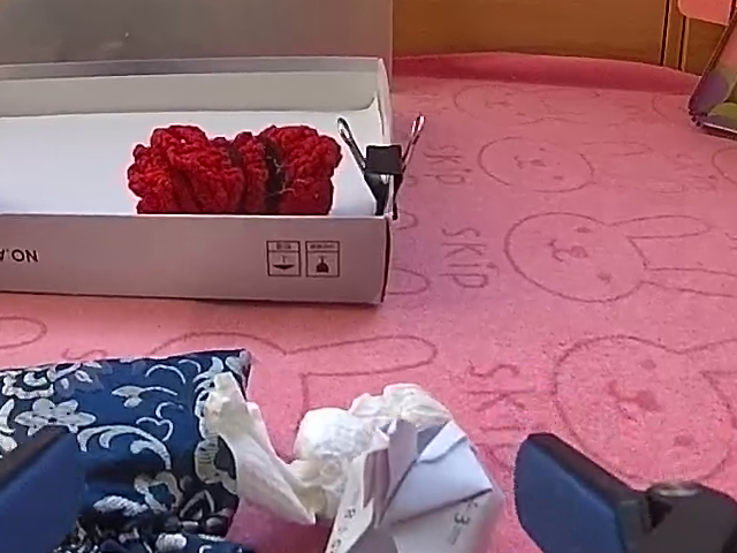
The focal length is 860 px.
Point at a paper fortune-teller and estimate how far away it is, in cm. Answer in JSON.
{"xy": [408, 545], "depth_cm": 15.4}
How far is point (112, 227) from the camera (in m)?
0.309
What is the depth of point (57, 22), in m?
0.588
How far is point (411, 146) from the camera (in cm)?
46.8
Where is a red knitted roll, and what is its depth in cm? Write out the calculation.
Pixel: (280, 171)
Opposite edges: (128, 170), (334, 170)
Size in the image = 334 - 128 = 206 px
Actual size ≈ 8.3 cm
Distance from the camera = focal length · actual size / size in the image = 860 · 8.3 / 206 = 34.7 cm
